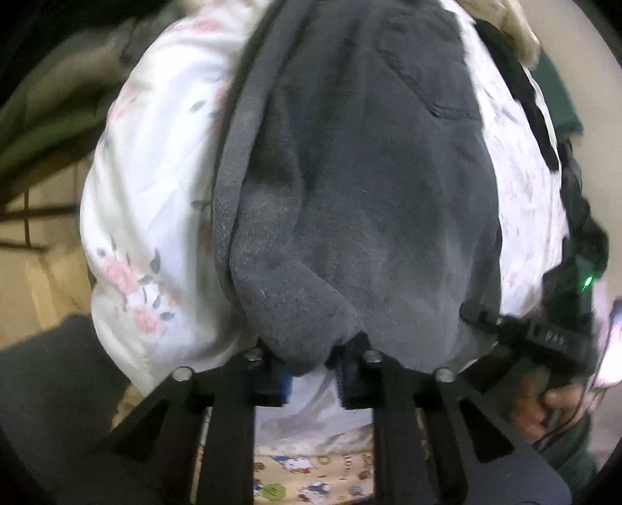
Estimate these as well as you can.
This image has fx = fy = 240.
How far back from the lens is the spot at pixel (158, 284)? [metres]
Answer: 0.104
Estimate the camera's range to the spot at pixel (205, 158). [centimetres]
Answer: 11.5
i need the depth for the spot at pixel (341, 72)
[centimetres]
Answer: 12.9
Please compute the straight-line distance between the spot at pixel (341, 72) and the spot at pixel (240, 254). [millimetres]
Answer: 134
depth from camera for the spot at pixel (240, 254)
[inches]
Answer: 3.9
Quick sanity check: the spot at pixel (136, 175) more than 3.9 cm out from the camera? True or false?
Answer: True
